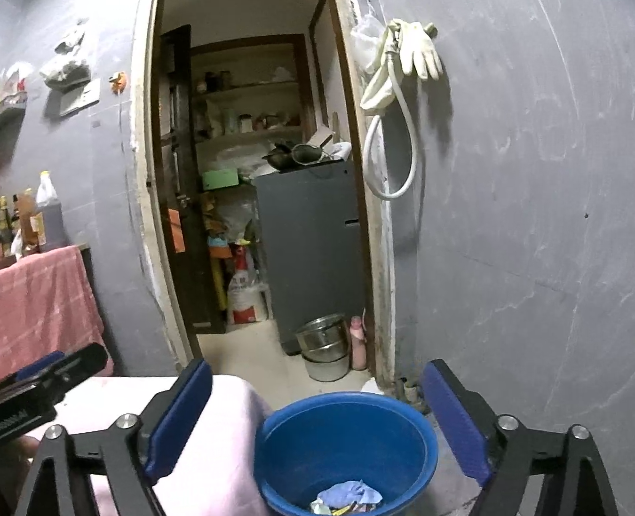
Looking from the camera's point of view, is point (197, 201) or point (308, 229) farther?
point (197, 201)

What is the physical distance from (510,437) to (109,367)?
37.48 inches

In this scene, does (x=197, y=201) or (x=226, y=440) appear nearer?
(x=226, y=440)

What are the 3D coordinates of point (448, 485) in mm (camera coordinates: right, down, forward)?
(363, 607, 545)

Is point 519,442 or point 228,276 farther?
point 228,276

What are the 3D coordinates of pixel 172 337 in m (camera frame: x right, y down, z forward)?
(-0.473, 0.251, 0.836)

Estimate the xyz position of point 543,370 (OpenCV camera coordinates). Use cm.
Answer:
(45.6, 21.3, 41.3)

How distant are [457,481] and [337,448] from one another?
0.443 metres

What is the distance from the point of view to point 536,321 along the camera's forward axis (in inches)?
17.48

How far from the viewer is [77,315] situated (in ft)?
1.879

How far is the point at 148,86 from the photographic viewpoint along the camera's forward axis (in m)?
0.705

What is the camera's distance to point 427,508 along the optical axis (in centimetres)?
48.6

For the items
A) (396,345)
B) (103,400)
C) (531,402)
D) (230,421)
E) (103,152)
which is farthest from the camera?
(396,345)

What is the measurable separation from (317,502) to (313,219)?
1044mm

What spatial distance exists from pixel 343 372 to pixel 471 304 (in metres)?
0.660

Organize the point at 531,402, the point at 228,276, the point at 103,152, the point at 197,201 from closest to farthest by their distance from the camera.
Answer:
the point at 531,402, the point at 103,152, the point at 197,201, the point at 228,276

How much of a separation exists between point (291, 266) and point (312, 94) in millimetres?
1394

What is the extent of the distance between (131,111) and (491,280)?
3.600 feet

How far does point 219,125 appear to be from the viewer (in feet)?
6.206

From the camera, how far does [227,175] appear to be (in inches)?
72.48

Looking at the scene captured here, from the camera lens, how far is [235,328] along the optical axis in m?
1.722

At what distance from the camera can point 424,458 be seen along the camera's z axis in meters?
0.295

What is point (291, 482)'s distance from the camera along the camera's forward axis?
0.413m
